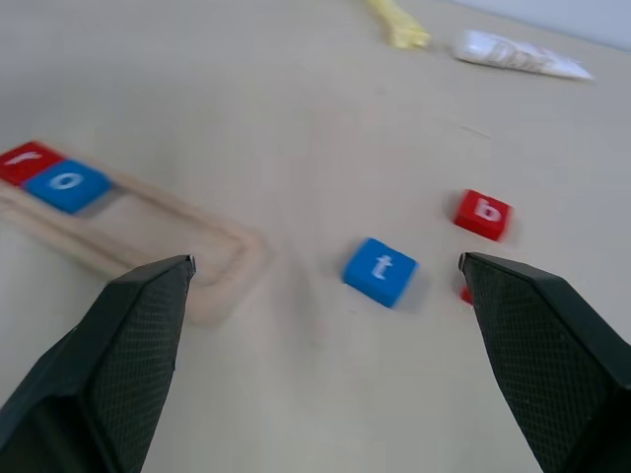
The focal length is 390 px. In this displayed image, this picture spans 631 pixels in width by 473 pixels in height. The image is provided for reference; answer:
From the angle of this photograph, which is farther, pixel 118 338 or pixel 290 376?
pixel 290 376

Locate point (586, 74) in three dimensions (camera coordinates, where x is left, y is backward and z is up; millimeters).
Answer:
(-317, -442, 185)

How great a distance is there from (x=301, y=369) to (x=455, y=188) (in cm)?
16.9

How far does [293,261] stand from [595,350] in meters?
0.158

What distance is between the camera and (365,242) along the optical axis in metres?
0.217

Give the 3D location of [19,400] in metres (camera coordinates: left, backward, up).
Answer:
(0.041, -0.055, -0.024)

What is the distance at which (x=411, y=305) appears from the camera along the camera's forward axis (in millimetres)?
200

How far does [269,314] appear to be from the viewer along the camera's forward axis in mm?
186

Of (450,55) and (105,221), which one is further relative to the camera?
(450,55)

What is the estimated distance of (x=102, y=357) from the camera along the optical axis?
0.059m

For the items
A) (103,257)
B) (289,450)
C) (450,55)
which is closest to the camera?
(289,450)

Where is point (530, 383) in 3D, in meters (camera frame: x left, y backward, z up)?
(-0.042, -0.073, -0.028)

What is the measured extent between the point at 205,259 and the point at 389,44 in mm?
367

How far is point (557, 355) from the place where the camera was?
0.216 feet

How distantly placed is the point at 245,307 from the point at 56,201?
131mm

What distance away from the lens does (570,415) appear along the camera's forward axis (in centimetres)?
6.3

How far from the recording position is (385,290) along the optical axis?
0.647 ft

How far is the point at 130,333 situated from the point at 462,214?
218 mm

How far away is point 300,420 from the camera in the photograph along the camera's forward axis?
0.499 feet

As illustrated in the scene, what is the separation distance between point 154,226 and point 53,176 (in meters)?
0.075

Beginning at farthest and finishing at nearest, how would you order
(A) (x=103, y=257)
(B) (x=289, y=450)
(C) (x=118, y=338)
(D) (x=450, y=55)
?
(D) (x=450, y=55) → (A) (x=103, y=257) → (B) (x=289, y=450) → (C) (x=118, y=338)

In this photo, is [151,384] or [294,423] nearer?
[151,384]

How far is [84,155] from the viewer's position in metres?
0.259
